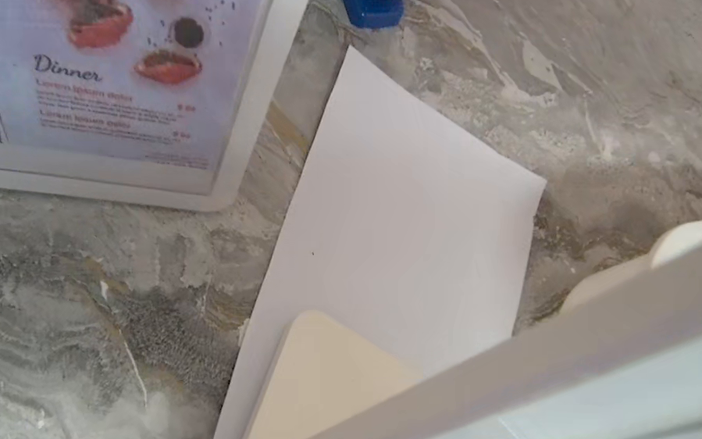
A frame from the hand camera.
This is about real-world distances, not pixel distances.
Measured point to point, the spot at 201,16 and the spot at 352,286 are 13.6 centimetres apart.
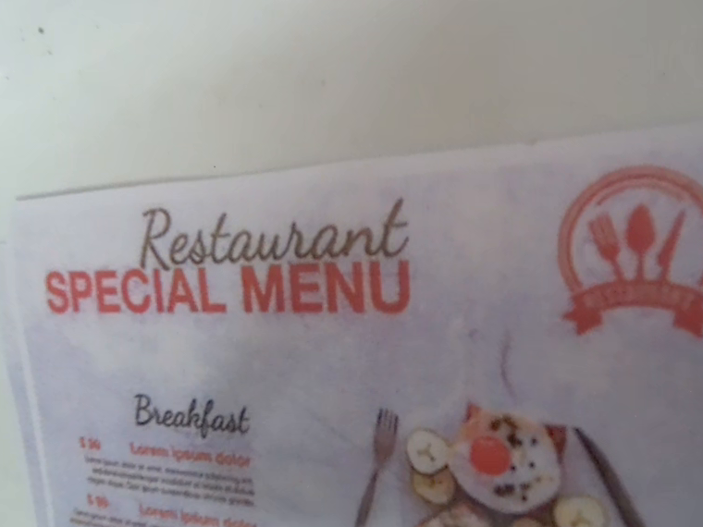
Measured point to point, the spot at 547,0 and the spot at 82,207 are 9.3 centimetres apart.
